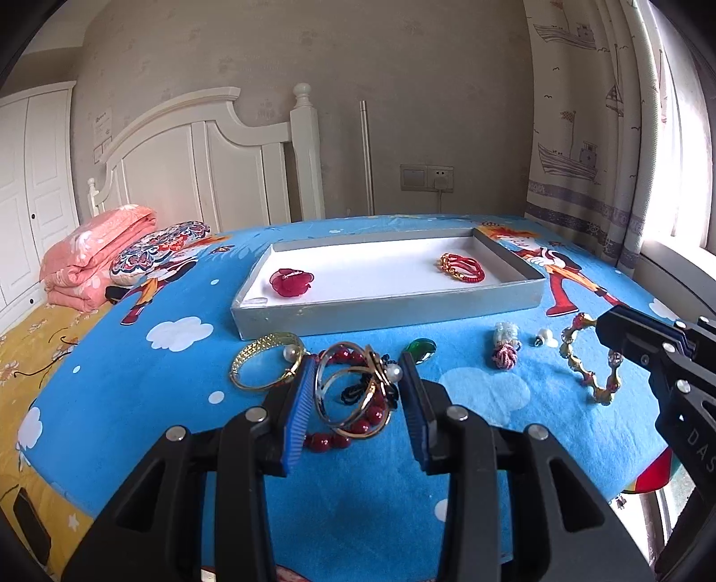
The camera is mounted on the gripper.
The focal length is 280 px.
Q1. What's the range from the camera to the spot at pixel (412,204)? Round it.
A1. ~35 inches

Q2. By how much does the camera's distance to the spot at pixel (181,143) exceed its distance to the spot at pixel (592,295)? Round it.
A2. ~23 inches

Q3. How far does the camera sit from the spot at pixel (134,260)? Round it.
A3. ~23 inches

